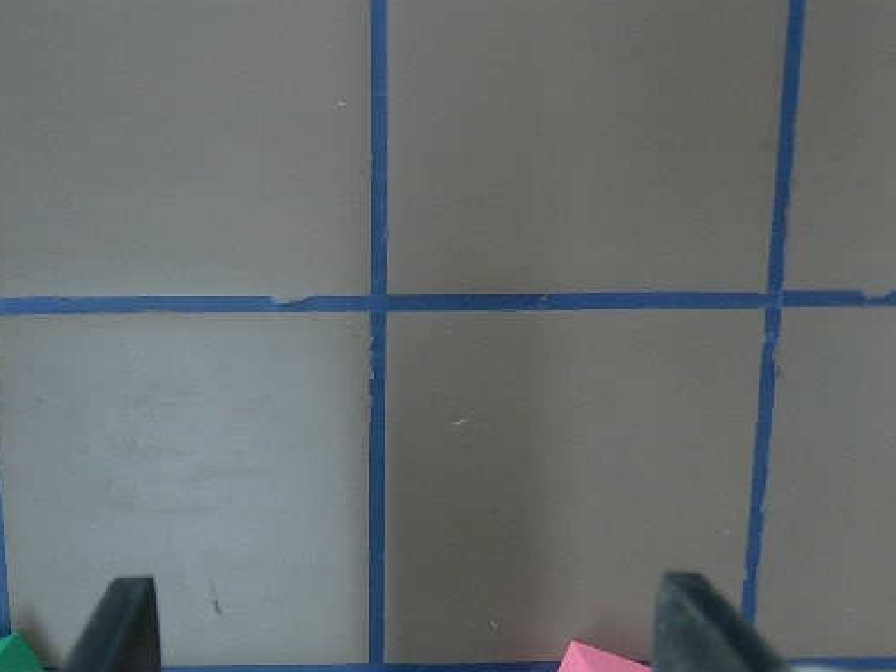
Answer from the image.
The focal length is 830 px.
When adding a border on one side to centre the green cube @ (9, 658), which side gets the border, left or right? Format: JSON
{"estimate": "left"}
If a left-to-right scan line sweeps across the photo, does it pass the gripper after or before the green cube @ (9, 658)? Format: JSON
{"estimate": "after"}
